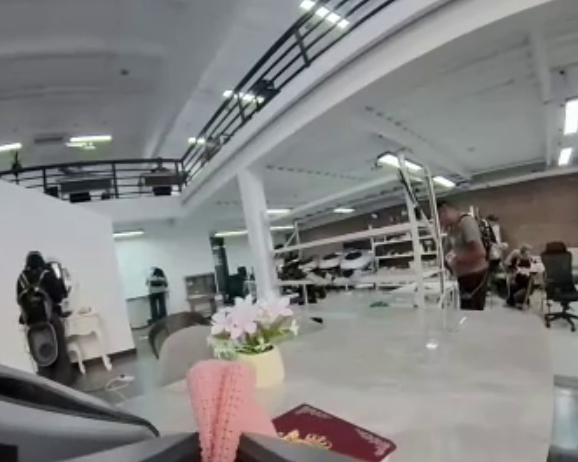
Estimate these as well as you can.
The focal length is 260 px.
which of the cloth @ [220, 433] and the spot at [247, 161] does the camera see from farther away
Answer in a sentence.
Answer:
The spot at [247, 161] sits farther back.
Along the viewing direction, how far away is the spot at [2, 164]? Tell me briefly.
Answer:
Roughly 3.58 meters.
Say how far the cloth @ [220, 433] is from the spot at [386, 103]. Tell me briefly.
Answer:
~3.67 meters
